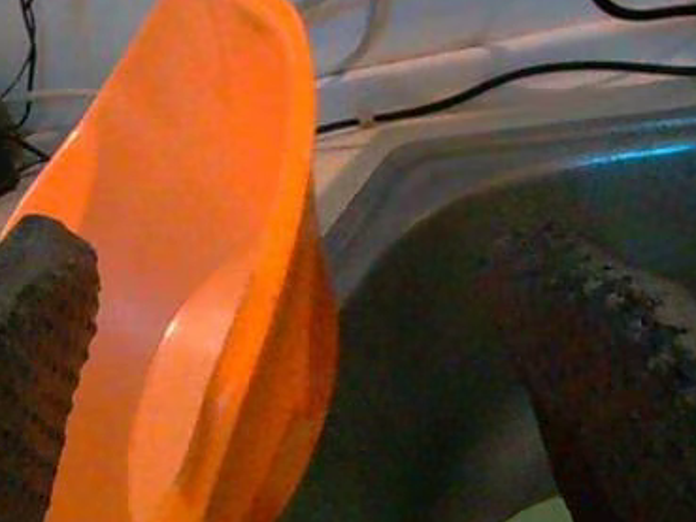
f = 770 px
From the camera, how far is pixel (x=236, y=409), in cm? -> 10.4 cm
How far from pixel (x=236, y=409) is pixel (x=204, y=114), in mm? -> 151 mm
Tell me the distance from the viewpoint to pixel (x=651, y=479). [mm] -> 73 mm
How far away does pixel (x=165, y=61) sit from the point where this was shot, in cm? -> 23.8 cm
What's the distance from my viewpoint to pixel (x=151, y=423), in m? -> 0.238 m
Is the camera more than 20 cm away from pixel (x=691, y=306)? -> no
